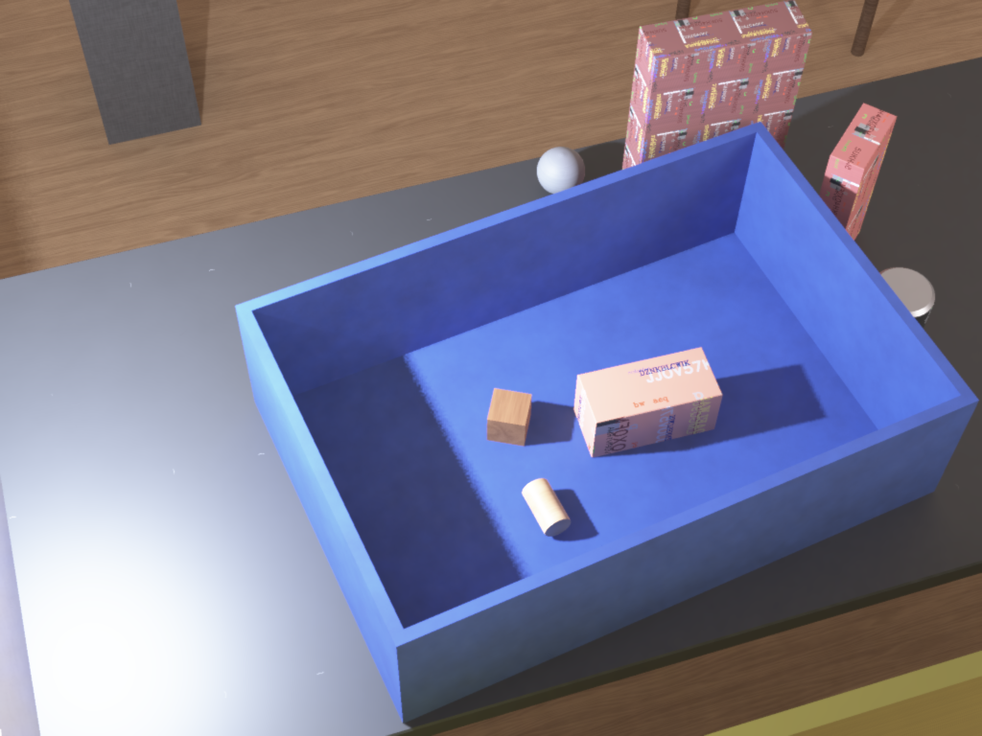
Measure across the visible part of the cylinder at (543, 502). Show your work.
True size: about 5.9 cm
Endpoints: (532, 481), (560, 532)
Apparent size = sqrt((560 - 532)^2 + (532 - 481)^2) = 58 px
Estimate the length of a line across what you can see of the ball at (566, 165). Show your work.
True size: about 5.4 cm
Endpoints: (538, 176), (582, 160)
Apparent size = sqrt((582 - 538)^2 + (176 - 160)^2) = 47 px
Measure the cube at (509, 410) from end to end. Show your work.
True size: about 5.6 cm
Endpoints: (504, 443), (513, 391)
Apparent size = sqrt((513 - 504)^2 + (443 - 391)^2) = 53 px
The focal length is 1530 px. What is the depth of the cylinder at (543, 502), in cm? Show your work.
Distance from the camera = focal length * true size / apparent size = 1530 * 5.9 / 58 = 155.6 cm
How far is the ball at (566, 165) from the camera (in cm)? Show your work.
Distance from the camera = focal length * true size / apparent size = 1530 * 5.4 / 47 = 175.8 cm
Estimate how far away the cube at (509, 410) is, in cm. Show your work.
Distance from the camera = focal length * true size / apparent size = 1530 * 5.6 / 53 = 161.7 cm
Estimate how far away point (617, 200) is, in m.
1.628
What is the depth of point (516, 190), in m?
1.819
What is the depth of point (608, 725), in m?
2.380
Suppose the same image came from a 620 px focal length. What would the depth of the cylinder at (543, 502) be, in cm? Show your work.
Distance from the camera = focal length * true size / apparent size = 620 * 5.9 / 58 = 63.1 cm
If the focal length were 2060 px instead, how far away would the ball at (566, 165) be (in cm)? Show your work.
Distance from the camera = focal length * true size / apparent size = 2060 * 5.4 / 47 = 236.7 cm
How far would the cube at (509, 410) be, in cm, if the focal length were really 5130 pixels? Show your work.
Distance from the camera = focal length * true size / apparent size = 5130 * 5.6 / 53 = 542.0 cm
